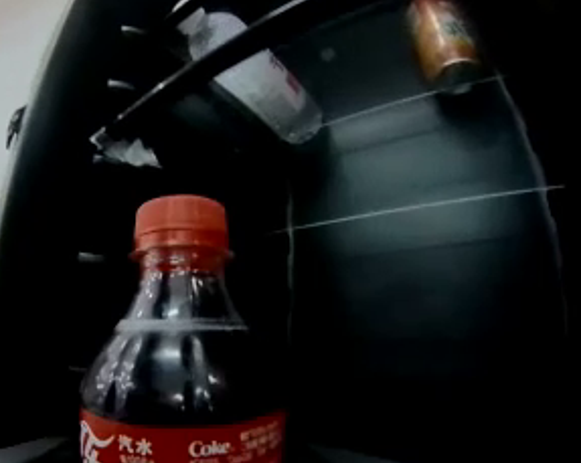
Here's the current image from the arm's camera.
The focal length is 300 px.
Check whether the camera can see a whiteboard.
No
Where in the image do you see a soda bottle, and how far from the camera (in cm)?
x=181, y=360, 5.8 cm
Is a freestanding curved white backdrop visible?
No
